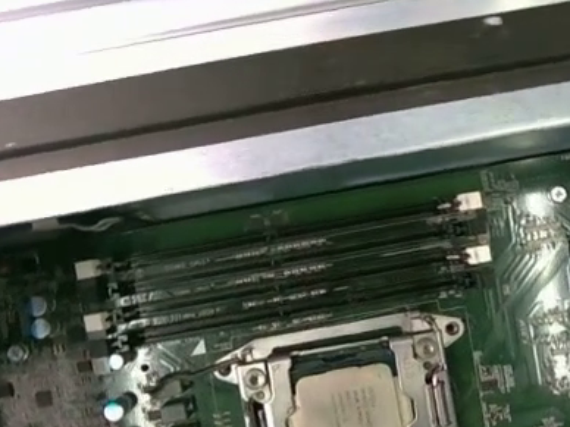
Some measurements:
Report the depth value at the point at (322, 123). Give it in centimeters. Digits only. 8.8
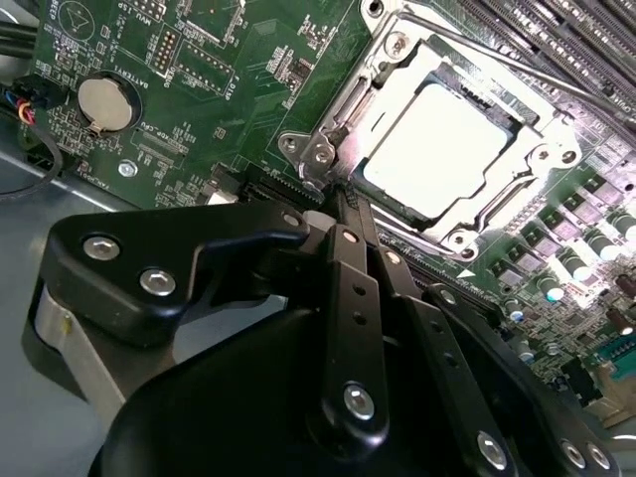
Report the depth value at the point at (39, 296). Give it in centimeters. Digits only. 7.6
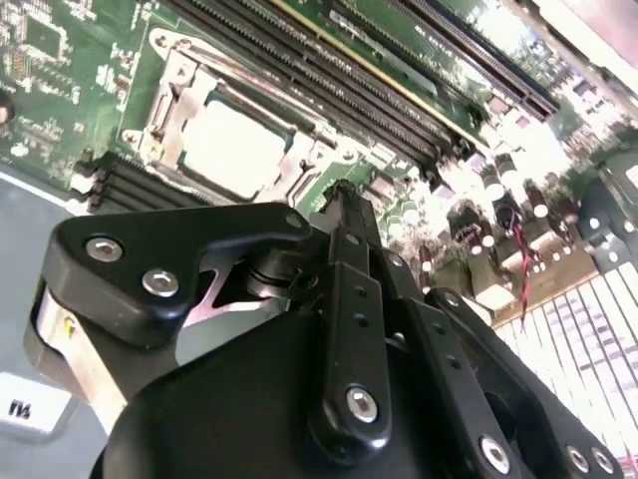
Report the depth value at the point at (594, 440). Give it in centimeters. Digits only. 8.7
